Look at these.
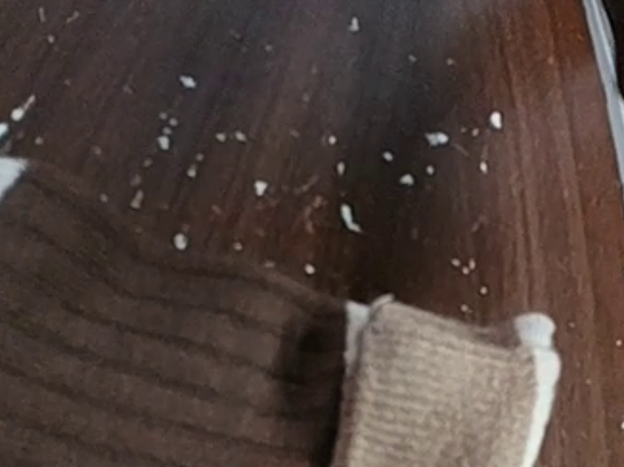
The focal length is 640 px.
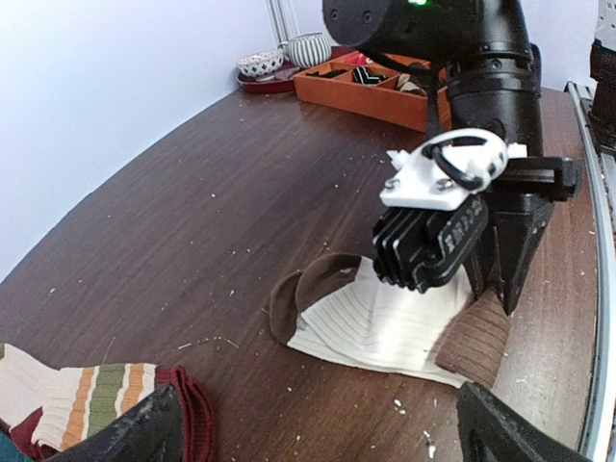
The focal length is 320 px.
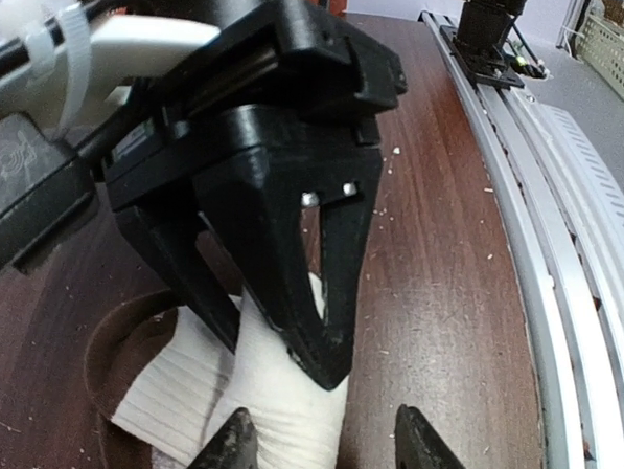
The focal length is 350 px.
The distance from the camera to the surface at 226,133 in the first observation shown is 0.134 m.
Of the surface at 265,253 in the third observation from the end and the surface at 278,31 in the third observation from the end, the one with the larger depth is the surface at 278,31 in the third observation from the end.
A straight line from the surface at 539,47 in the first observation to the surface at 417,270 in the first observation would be 0.143 m long.
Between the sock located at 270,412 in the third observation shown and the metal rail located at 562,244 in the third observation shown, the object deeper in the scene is the metal rail.
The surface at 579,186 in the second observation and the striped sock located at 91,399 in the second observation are 0.367 m apart.
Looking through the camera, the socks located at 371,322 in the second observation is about 0.223 m away.
